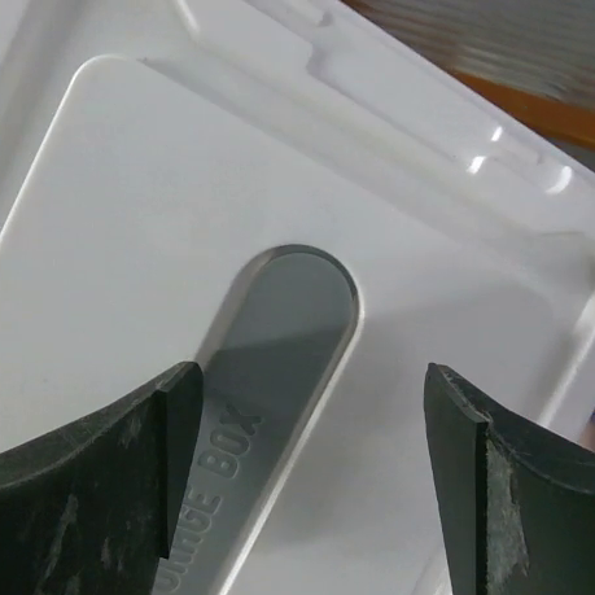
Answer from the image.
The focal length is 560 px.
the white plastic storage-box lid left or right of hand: Left
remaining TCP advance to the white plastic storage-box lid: 4 centimetres
